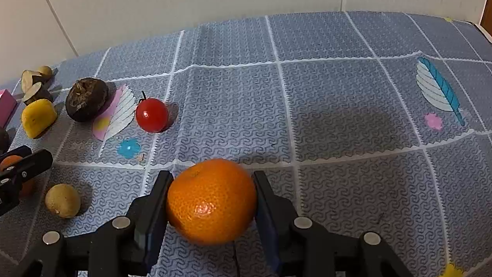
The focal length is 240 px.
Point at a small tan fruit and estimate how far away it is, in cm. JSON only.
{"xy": [63, 202], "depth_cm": 13.9}
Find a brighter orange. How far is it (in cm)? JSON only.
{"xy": [212, 198], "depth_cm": 8.8}
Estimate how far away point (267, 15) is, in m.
0.28
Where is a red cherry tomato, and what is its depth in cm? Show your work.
Pixel: (152, 113)
Edges: (151, 97), (151, 132)
Size in pixels = 132 − 97 = 35 px
Actual size ≈ 2.7 cm
Depth = focal length × actual size ÷ size in pixels = 240 × 2.7 ÷ 35 = 18.5 cm
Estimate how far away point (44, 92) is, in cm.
24.6
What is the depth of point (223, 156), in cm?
16.4
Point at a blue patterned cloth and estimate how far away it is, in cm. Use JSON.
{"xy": [317, 99], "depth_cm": 18.0}
